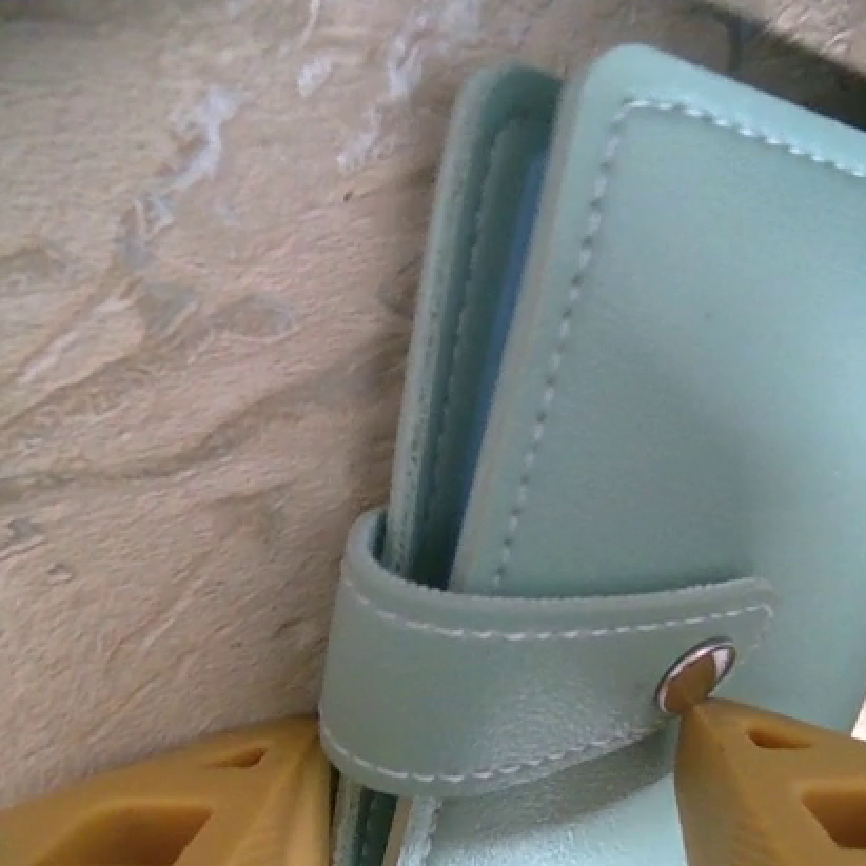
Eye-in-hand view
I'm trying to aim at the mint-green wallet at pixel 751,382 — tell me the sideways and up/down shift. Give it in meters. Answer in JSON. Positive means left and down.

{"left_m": -0.025, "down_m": -0.042}

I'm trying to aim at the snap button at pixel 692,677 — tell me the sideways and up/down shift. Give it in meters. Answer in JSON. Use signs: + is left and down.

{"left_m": -0.020, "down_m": -0.012}

